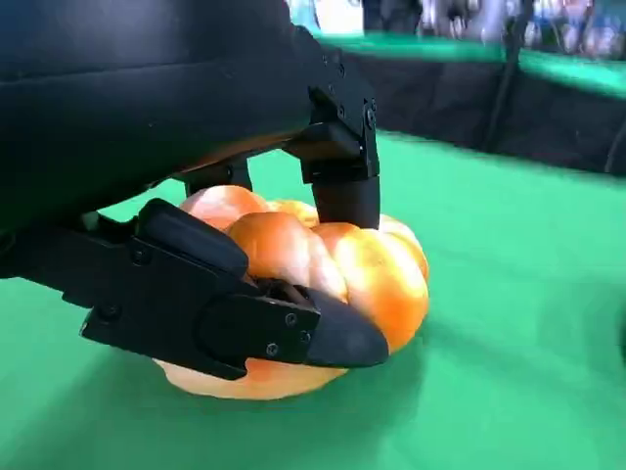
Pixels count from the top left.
If I'm looking through this camera, how far away is pixel (x=540, y=156)? Reply in plain English.
About 83.0 centimetres.
If I'm looking through this camera, how far away is pixel (x=90, y=399)? Reply in plain English.
About 13.7 centimetres.
If I'm looking through this camera, how far away is pixel (x=9, y=383)? Reply in plain English.
About 14.1 centimetres.
If I'm looking through this camera, how far away is pixel (x=112, y=253)? Reply in plain English.
About 7.5 centimetres.
If I'm looking through this camera, how far away is pixel (x=541, y=259)? Reply in plain English.
About 24.7 centimetres.
If I'm looking through this camera, how far away is pixel (x=196, y=241)? Reply in plain English.
About 8.4 centimetres.
Quick one: depth of pixel (x=326, y=431)? Reply in plain English.
That's 13.1 centimetres.
